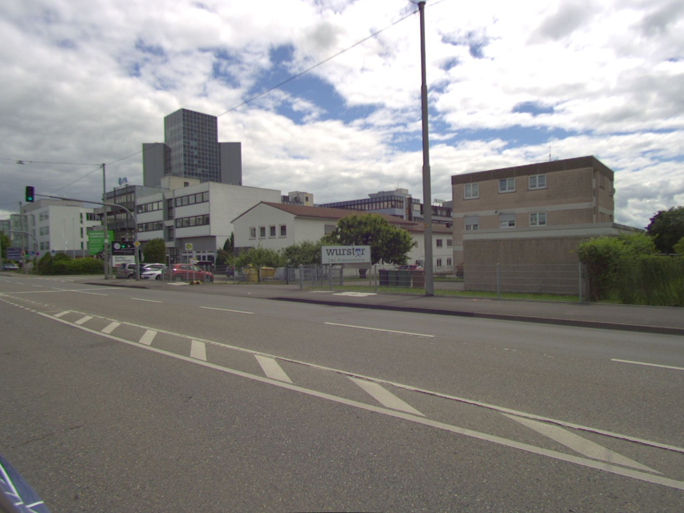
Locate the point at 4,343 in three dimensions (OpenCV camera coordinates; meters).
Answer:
(-6.38, 1.59, 8.01)

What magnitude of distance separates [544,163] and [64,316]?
32968 millimetres

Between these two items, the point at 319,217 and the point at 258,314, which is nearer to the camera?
the point at 258,314

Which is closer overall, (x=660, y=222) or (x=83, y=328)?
(x=83, y=328)

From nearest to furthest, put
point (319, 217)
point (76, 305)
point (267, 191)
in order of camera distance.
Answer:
point (76, 305), point (319, 217), point (267, 191)

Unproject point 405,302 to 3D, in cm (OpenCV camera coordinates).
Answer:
(204, 145, 1366)

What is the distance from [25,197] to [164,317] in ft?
73.5

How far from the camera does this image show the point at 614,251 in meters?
13.2

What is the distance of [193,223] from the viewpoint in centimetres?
6971

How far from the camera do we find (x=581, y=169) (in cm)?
3175

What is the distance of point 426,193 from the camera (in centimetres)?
1496

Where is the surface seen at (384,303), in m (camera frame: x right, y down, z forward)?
(1.38, 1.48, 13.77)

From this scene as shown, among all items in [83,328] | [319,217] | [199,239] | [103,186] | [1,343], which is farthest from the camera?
[199,239]

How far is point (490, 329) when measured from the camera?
9046 millimetres

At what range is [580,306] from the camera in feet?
37.7

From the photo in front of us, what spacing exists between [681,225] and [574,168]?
180 feet

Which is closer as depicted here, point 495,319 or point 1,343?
point 1,343

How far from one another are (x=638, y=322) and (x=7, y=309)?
18.8 m

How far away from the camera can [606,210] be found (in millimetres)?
35362

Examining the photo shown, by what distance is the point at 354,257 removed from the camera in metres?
23.2

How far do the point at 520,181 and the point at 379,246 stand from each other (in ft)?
42.8

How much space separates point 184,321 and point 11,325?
433 centimetres

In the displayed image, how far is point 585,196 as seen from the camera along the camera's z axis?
104 ft
